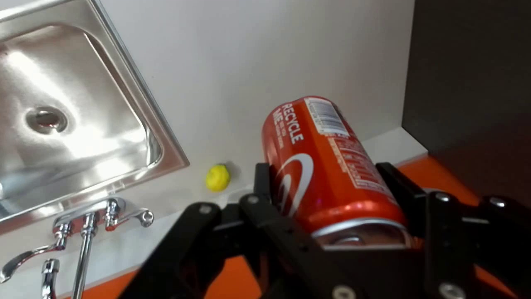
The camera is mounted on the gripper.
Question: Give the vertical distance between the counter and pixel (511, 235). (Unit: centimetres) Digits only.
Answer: 48.1

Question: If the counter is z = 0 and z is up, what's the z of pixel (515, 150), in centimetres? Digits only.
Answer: 26.0

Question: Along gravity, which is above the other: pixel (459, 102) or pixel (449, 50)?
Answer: pixel (459, 102)

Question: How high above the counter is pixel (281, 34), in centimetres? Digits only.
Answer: 0.0

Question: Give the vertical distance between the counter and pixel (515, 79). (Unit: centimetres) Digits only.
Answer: 22.1

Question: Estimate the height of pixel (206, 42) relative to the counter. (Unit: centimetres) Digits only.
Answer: 0.0

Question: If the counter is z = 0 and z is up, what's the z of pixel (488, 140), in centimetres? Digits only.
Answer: 21.2

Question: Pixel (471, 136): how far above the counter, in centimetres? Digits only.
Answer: 18.1

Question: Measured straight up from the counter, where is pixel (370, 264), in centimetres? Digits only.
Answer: 48.2

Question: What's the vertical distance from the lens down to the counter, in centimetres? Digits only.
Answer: 51.9

